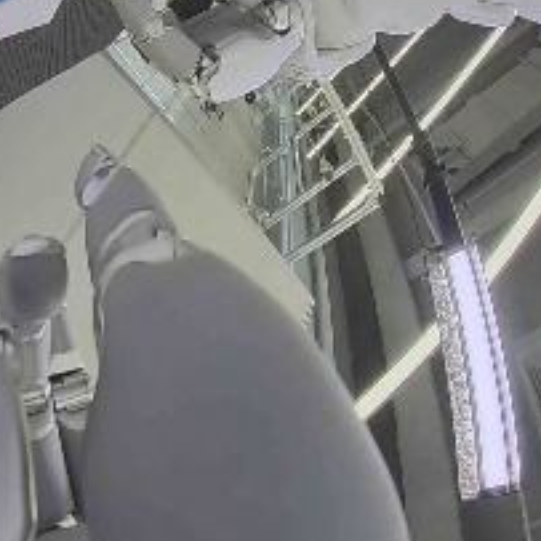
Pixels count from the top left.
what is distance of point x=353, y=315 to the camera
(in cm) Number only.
305.0
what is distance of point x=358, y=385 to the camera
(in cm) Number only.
272.9
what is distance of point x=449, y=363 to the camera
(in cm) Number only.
65.7
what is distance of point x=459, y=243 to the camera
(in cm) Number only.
72.8
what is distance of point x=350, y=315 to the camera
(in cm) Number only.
306.9
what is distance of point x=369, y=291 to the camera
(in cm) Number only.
308.4
